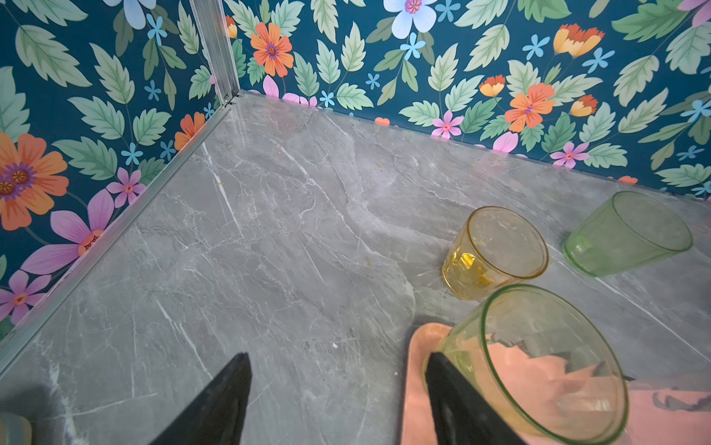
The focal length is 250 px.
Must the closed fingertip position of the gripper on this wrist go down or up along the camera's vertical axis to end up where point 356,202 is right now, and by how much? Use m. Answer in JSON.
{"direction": "up", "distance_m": 0.084}

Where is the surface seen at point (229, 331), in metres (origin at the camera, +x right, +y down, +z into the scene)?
(-0.122, 0.110, 0.274)

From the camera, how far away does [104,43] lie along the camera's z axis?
327 millimetres

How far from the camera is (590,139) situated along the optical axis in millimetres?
469

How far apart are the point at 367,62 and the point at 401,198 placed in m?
0.258

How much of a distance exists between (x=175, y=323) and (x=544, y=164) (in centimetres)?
65.5

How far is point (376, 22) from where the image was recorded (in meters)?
0.420

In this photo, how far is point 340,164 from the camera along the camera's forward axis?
435 mm

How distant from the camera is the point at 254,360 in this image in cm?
26.2

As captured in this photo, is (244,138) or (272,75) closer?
(244,138)

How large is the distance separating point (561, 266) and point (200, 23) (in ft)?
2.342

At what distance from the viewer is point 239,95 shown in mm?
559

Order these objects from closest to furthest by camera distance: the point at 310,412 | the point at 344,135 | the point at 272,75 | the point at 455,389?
the point at 455,389 → the point at 310,412 → the point at 344,135 → the point at 272,75

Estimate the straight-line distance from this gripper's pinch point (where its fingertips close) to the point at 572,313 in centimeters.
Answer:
17.0

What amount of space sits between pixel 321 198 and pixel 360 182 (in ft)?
0.243

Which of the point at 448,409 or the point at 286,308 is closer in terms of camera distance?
the point at 448,409

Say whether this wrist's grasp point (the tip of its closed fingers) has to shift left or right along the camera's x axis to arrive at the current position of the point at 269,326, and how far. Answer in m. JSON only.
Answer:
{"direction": "left", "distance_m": 0.079}

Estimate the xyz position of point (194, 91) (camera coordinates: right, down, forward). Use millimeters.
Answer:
(-290, -248, 495)

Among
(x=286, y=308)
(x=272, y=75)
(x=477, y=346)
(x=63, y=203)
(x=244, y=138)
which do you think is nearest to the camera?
(x=477, y=346)

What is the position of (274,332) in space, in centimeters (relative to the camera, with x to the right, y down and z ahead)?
(-7.4, 11.1, 27.8)

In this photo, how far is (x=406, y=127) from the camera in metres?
0.537

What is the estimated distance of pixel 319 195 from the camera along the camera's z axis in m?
0.392

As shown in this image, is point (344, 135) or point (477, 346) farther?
point (344, 135)

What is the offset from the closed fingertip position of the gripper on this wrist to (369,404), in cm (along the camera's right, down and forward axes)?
(2.9, 11.7, 15.4)

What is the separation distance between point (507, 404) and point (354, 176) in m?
0.339

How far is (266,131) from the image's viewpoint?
0.466 metres

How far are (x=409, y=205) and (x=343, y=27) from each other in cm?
31.4
